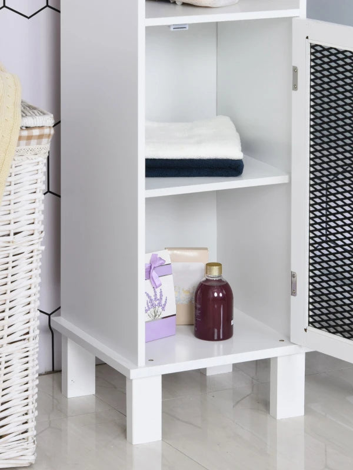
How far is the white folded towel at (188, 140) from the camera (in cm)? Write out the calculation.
Edge pixels: (145, 137), (240, 138)
Actual size ≈ 16.0 cm
Size in the image = √((240 - 145)² + (138 - 137)²) = 95 px
Focal length ≈ 1980 px
Depth = focal length · actual size / size in the image = 1980 · 16.0 / 95 = 333.5 cm
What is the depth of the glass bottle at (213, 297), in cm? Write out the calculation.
Edge pixels: (214, 262), (213, 341)
Actual size ≈ 13.4 cm
Size in the image = √((214 - 213)² + (341 - 262)²) = 79 px
Depth = focal length · actual size / size in the image = 1980 · 13.4 / 79 = 335.8 cm
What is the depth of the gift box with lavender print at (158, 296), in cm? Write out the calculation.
Edge pixels: (159, 251), (161, 338)
Actual size ≈ 14.9 cm
Size in the image = √((161 - 159)² + (338 - 251)²) = 87 px
Depth = focal length · actual size / size in the image = 1980 · 14.9 / 87 = 339.1 cm
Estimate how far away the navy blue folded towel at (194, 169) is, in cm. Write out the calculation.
Edge pixels: (145, 168), (243, 168)
Actual size ≈ 16.4 cm
Size in the image = 243 - 145 = 98 px
Depth = focal length · actual size / size in the image = 1980 · 16.4 / 98 = 331.3 cm
